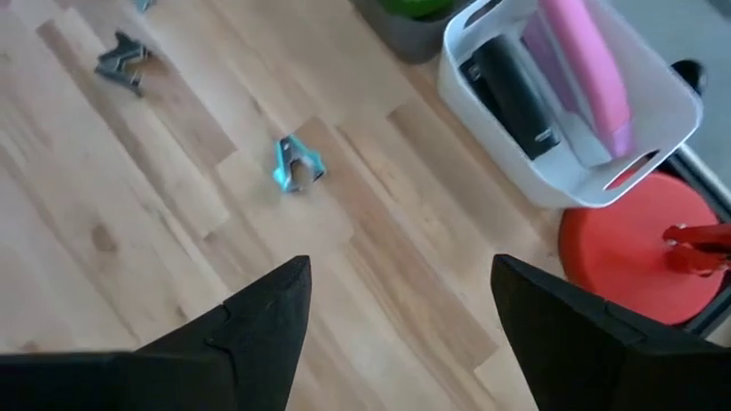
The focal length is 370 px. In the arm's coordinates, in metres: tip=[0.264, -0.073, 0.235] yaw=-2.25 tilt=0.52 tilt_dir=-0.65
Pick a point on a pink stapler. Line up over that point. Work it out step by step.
Pink stapler: pixel (569, 50)
Going straight down, the gripper lands at: (387, 268)
Offset right in the picture ~ 0.157 m
Offset up in the picture ~ 0.186 m
Picture right, in the arm's axes = (cos(yaw), sin(yaw)) = (cos(-2.25), sin(-2.25)) = (-0.628, -0.778)
Picture up, in the arm's axes = (-sin(yaw), cos(yaw)) = (0.778, -0.628)
Move = offset right * picture right + offset up * picture up = 0.157 * (-0.628, -0.778) + 0.186 * (0.778, -0.628) = (0.046, -0.239) m
Target = tip + move = (0.264, -0.073) + (0.046, -0.239) = (0.310, -0.312) m
Length of the move = sqrt(0.046**2 + (-0.239)**2) = 0.243 m
Lined up before moving (within 0.02 m)? 0.243 >= 0.02, so no
